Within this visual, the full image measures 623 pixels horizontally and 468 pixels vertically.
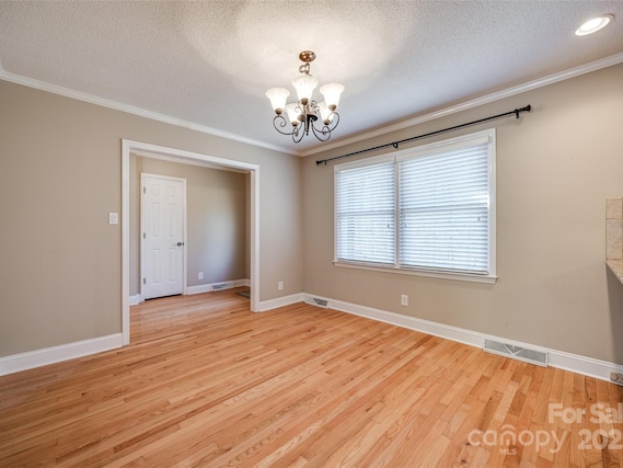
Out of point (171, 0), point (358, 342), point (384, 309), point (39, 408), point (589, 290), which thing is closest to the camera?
point (171, 0)

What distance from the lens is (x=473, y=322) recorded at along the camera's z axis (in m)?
2.89

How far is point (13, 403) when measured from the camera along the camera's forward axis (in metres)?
1.95

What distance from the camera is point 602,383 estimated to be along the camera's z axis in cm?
217

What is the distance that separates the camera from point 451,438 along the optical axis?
1.61 metres

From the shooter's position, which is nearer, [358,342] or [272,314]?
[358,342]

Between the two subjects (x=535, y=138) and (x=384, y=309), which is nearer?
(x=535, y=138)

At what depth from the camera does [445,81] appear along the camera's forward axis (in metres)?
2.48

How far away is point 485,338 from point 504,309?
1.13 ft

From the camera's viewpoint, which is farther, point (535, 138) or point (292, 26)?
point (535, 138)

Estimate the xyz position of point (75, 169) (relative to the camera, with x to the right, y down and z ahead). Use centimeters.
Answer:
(-226, -62, 268)

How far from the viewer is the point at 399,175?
3479 mm

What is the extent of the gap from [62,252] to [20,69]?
61.3 inches

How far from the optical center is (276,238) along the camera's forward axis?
440cm

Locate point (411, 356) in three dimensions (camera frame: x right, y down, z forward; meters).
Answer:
(0.95, 1.16, 2.66)

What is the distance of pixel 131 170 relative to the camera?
4581 millimetres

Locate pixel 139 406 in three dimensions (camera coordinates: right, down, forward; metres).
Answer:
(-1.19, 1.19, 1.93)

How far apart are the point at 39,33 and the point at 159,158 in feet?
10.5

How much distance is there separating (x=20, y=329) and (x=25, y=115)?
186 cm

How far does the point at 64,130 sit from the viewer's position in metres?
2.63

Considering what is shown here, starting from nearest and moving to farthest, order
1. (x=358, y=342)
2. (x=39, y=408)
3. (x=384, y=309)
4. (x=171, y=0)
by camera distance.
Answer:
(x=171, y=0) → (x=39, y=408) → (x=358, y=342) → (x=384, y=309)

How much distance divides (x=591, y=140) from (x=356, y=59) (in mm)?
2001

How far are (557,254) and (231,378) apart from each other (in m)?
2.96
